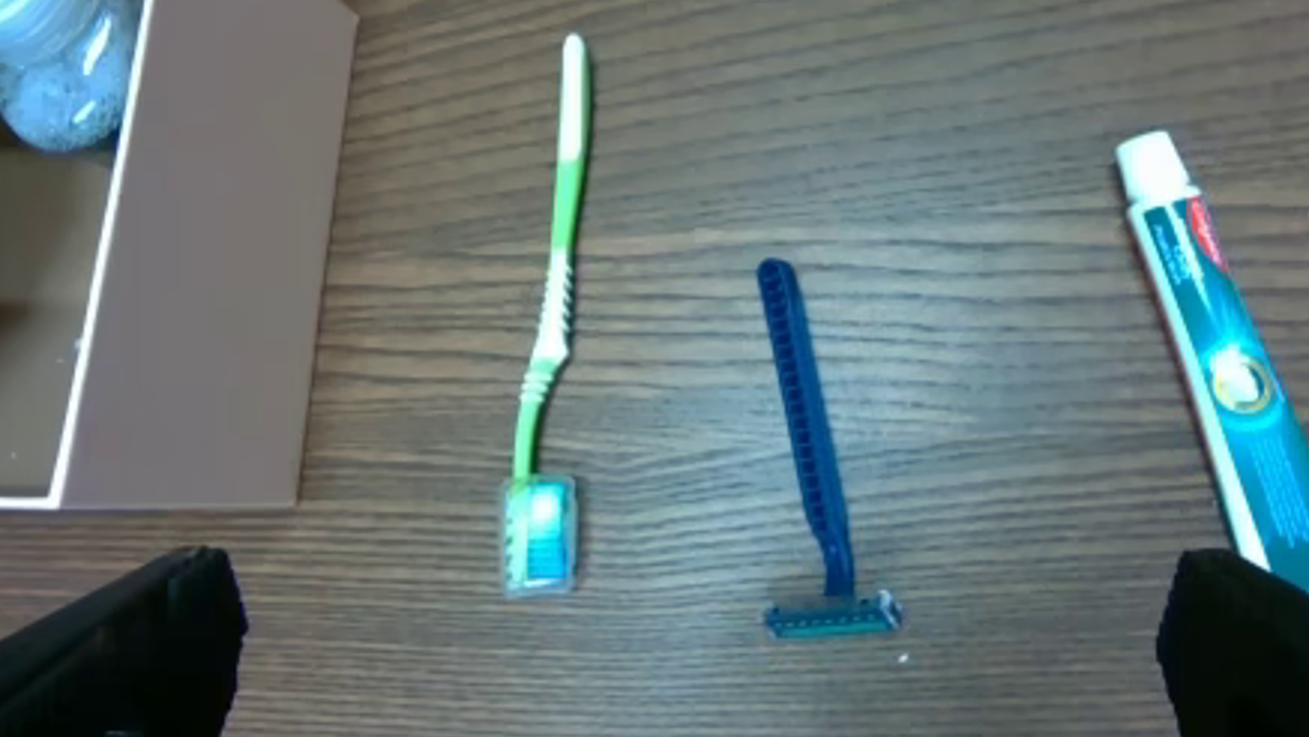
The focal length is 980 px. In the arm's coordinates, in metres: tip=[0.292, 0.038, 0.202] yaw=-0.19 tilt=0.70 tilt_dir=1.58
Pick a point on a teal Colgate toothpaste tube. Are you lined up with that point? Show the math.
Teal Colgate toothpaste tube: pixel (1289, 534)
Going straight down, the gripper lands at: (805, 536)
Error right in the image ≈ 0.131 m
Error up in the image ≈ 0.001 m
Image right, in the arm's axes = (cos(yaw), sin(yaw)) = (cos(-0.19), sin(-0.19)) = (0.982, -0.189)
Image up, in the arm's axes = (-sin(yaw), cos(yaw)) = (0.189, 0.982)
Move = error right × image right + error up × image up = 0.131 × (0.982, -0.189) + 0.001 × (0.189, 0.982) = (0.129, -0.024) m
New position = tip + move = (0.292, 0.038) + (0.129, -0.024) = (0.421, 0.014) m
Distance to move = √(0.129² + (-0.024)²) = 0.131 m
Lined up (within 0.02 m)? 0.131 ≥ 0.02, so no
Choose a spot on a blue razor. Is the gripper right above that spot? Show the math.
Blue razor: pixel (846, 615)
Going straight down, the gripper lands at: (805, 536)
Error right in the image ≈ 0.011 m
Error up in the image ≈ -0.022 m
Image right, in the arm's axes = (cos(yaw), sin(yaw)) = (cos(-0.19), sin(-0.19)) = (0.982, -0.189)
Image up, in the arm's axes = (-sin(yaw), cos(yaw)) = (0.189, 0.982)
Move = error right × image right + error up × image up = 0.011 × (0.982, -0.189) + (-0.022) × (0.189, 0.982) = (0.007, -0.024) m
New position = tip + move = (0.292, 0.038) + (0.007, -0.024) = (0.299, 0.014) m
Distance to move = √(0.007² + (-0.024)²) = 0.025 m
Lined up (within 0.02 m)? 0.025 ≥ 0.02, so no
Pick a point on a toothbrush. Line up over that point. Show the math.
Toothbrush: pixel (537, 495)
Going straight down, the gripper lands at: (805, 536)
Error right in the image ≈ -0.082 m
Error up in the image ≈ 0.012 m
Image right, in the arm's axes = (cos(yaw), sin(yaw)) = (cos(-0.19), sin(-0.19)) = (0.982, -0.189)
Image up, in the arm's axes = (-sin(yaw), cos(yaw)) = (0.189, 0.982)
Move = error right × image right + error up × image up = -0.082 × (0.982, -0.189) + 0.012 × (0.189, 0.982) = (-0.078, 0.027) m
New position = tip + move = (0.292, 0.038) + (-0.078, 0.027) = (0.214, 0.065) m
Distance to move = √((-0.078)² + 0.027²) = 0.083 m
Lined up already (within 0.02 m)? 0.083 ≥ 0.02, so no
